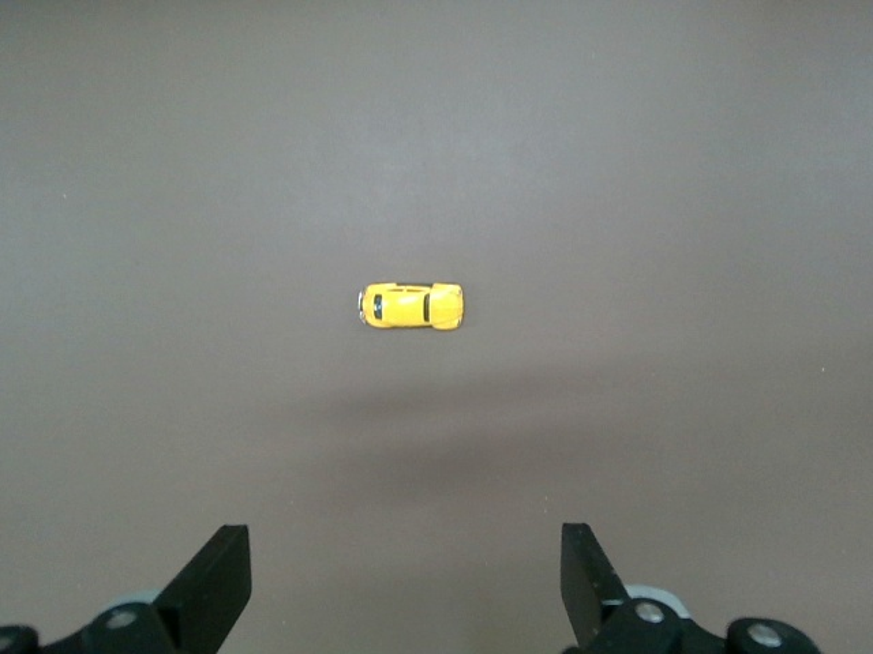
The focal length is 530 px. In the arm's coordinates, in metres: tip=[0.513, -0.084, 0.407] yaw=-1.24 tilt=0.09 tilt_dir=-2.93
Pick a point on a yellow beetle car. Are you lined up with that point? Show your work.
Yellow beetle car: at (389, 305)
Going straight down, the gripper lands at: (434, 325)
Gap right in the picture ≈ -0.045 m
Gap up in the picture ≈ 0.023 m
Picture right, in the arm's axes = (cos(yaw), sin(yaw)) = (cos(-1.24), sin(-1.24)) = (0.325, -0.946)
Picture up, in the arm's axes = (-sin(yaw), cos(yaw)) = (0.946, 0.325)
Move = gap right × picture right + gap up × picture up = -0.045 × (0.325, -0.946) + 0.023 × (0.946, 0.325) = (0.007, 0.050) m
New position = tip + move = (0.513, -0.084) + (0.007, 0.050) = (0.520, -0.034) m
Distance to move = √(0.007² + 0.050²) = 0.050 m
Lined up (within 0.02 m)? 0.050 ≥ 0.02, so no
